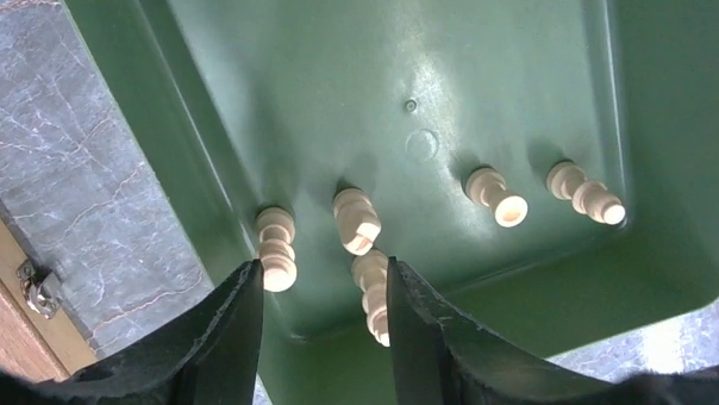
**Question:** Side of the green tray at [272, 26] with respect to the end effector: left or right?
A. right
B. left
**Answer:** B

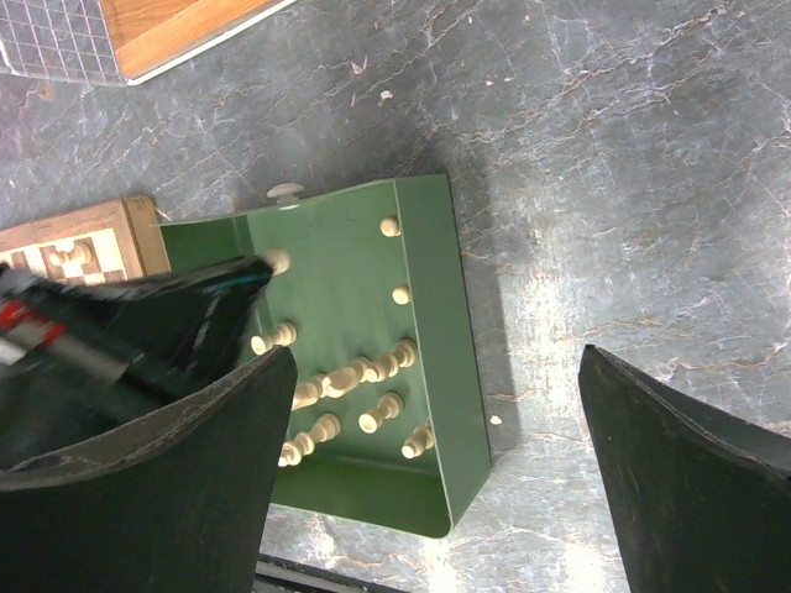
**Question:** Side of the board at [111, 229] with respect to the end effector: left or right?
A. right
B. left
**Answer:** B

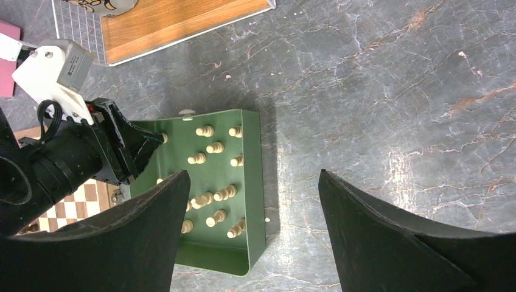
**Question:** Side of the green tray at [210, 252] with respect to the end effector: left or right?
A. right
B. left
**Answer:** B

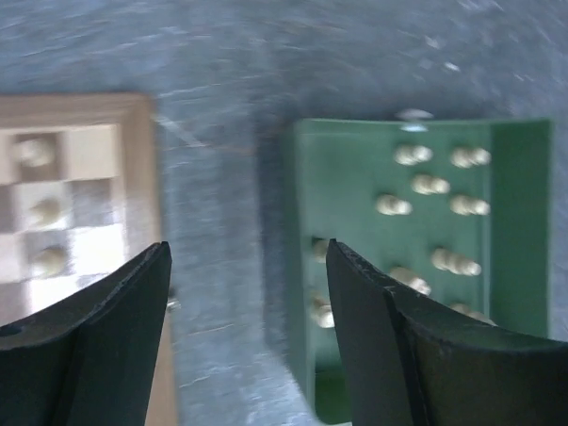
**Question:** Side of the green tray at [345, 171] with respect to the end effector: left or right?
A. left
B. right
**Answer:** B

